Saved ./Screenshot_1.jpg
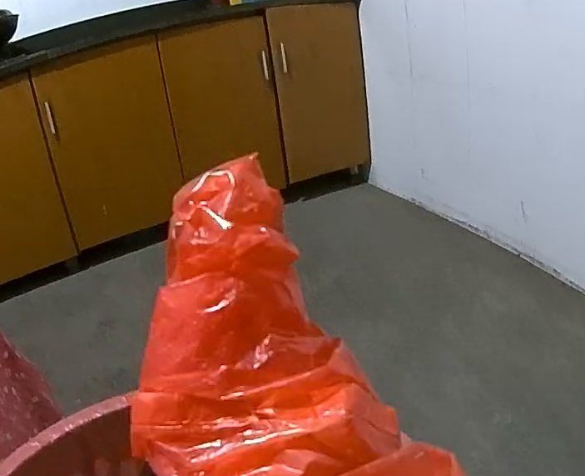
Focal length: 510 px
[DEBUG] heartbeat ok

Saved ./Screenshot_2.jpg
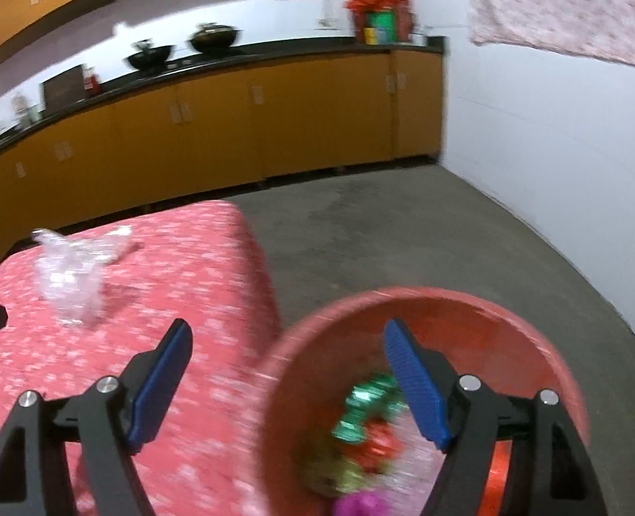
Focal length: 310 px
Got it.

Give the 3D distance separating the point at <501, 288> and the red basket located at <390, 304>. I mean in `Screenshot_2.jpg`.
0.9m.
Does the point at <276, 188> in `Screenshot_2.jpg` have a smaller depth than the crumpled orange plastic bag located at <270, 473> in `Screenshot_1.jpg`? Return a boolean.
False
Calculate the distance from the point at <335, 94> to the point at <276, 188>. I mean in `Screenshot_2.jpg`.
0.6m.
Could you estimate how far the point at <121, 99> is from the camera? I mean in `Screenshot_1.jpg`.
1.5m.
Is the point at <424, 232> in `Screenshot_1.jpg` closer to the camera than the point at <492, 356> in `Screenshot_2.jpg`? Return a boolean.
False
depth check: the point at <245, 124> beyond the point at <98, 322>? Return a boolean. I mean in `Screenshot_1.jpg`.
True
